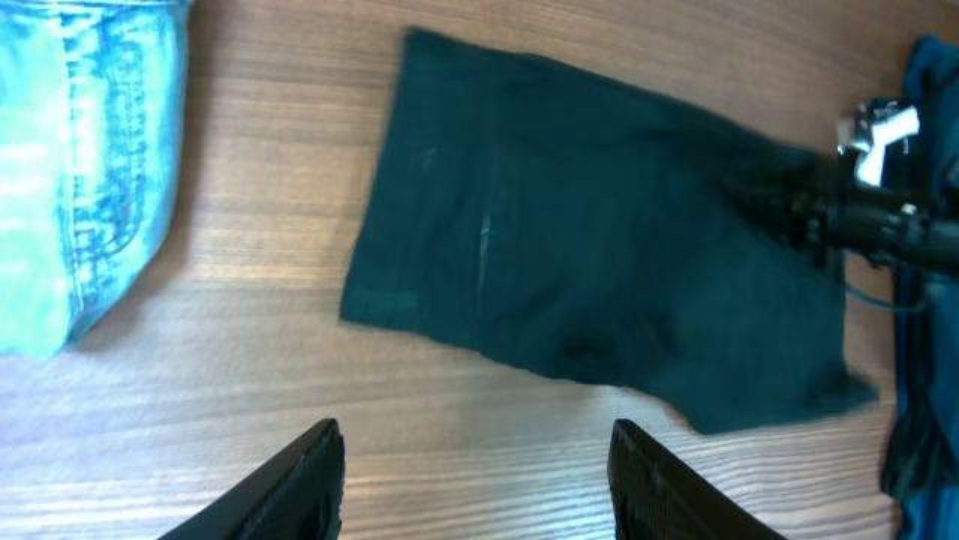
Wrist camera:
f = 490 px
[INFO] delta to the cloth near x=92, y=53 (gripper frame): 20.9 cm to the left / 6.4 cm up / 21.4 cm forward
[INFO] sideways offset of the black garment near x=561, y=252 from fingertips: 6.8 cm to the right
